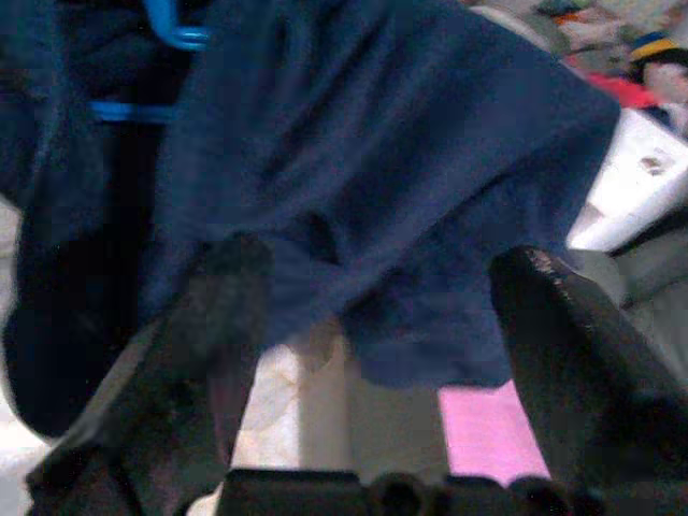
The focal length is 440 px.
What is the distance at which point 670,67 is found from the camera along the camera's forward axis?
39.84 inches

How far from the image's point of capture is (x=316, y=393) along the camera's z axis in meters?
1.01

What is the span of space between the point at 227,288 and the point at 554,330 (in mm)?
57

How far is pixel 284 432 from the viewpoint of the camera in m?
0.92

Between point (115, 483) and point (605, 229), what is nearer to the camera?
point (115, 483)

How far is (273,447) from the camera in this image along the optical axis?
885 mm

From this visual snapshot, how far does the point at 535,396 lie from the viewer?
80 millimetres

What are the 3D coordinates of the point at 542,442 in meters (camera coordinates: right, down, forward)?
(0.035, 0.034, 0.077)

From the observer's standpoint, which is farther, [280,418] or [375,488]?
[280,418]

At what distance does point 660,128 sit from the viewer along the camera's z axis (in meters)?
0.86

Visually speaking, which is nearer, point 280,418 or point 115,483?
point 115,483

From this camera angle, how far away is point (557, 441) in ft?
0.24

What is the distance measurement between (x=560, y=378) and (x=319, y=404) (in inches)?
38.70

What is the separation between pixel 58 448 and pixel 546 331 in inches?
3.02

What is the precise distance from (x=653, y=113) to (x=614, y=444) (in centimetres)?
106.3

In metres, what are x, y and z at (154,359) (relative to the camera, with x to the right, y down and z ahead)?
(-0.027, 0.015, 0.061)

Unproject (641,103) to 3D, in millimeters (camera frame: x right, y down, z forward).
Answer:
(602, -303, 880)

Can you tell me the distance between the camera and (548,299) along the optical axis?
3.06 inches

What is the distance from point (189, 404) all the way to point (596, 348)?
60mm

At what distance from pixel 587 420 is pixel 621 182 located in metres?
0.96

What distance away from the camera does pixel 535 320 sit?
0.08 metres
